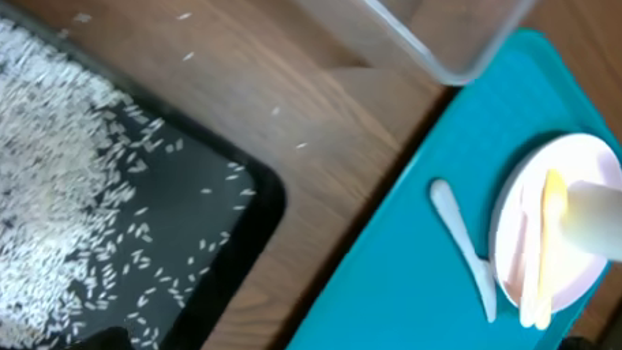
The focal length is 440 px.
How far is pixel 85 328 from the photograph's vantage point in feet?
0.95

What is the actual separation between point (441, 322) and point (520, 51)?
25.7cm

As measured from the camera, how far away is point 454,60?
0.858 ft

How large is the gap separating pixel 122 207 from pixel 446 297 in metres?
0.29

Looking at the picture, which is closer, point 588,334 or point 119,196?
point 119,196

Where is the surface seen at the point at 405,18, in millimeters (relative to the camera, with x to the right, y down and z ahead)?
(72, -119, 336)

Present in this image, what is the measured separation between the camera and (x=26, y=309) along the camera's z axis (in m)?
0.27

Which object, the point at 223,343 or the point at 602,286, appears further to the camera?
the point at 602,286

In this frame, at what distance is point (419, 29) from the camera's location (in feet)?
1.12

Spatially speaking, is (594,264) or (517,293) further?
(594,264)

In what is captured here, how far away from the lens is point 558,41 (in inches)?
15.71

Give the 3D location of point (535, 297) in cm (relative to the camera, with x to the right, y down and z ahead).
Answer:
(21.7, 11.9, 40.8)

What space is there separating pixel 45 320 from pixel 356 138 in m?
0.24

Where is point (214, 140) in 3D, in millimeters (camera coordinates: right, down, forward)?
(-62, -22, 297)

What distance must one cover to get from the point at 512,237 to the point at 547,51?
0.564 feet

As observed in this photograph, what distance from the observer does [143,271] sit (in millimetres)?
296

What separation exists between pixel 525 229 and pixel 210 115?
1.013ft

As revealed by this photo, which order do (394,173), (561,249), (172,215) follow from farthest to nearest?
(561,249), (394,173), (172,215)

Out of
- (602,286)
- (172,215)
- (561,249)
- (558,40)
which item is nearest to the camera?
(172,215)

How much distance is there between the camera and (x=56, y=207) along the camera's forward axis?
0.27 meters

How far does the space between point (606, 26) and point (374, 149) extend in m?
0.28

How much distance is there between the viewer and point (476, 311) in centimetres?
42.2

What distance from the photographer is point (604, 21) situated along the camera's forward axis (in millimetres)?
417
